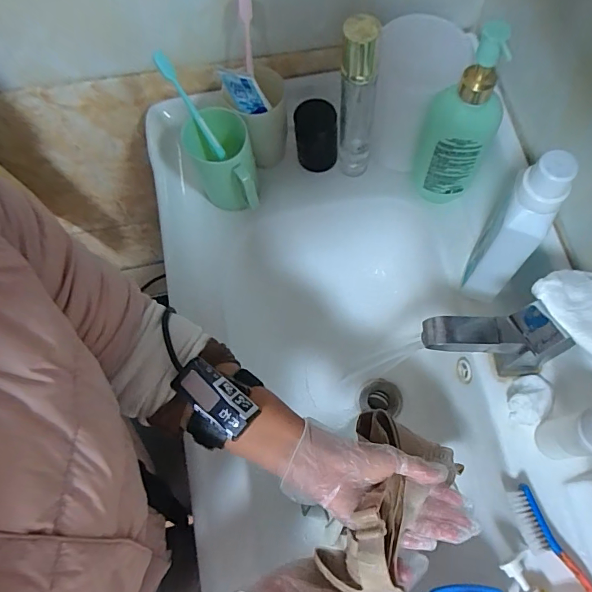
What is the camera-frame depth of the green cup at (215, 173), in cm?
54.5
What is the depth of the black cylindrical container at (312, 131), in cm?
59.0
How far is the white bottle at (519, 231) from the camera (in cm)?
45.8
